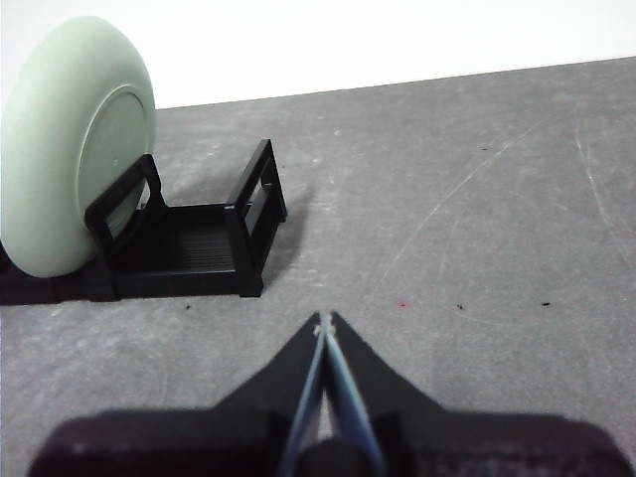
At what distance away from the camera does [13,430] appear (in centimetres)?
26.5

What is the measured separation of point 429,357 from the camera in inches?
10.65

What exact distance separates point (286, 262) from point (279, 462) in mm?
305

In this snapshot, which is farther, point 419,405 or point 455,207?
point 455,207

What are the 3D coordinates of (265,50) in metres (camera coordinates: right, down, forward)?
(-0.099, -0.308, 0.740)

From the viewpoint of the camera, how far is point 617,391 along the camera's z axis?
9.27 inches

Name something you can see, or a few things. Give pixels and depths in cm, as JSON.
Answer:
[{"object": "green plate", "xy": [70, 139], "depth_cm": 28.2}]

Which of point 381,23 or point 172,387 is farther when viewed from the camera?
point 381,23

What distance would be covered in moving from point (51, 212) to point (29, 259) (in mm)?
39

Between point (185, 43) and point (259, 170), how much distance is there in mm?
503

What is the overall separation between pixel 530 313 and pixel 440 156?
246 mm

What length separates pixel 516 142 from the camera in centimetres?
49.2

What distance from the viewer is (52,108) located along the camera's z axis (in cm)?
26.6

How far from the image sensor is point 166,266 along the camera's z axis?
1.235ft

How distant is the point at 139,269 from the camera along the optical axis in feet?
1.219

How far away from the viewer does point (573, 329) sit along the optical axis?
0.272 metres

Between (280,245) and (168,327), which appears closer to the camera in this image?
(168,327)

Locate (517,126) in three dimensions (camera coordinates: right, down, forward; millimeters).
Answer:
(223, -129, 525)
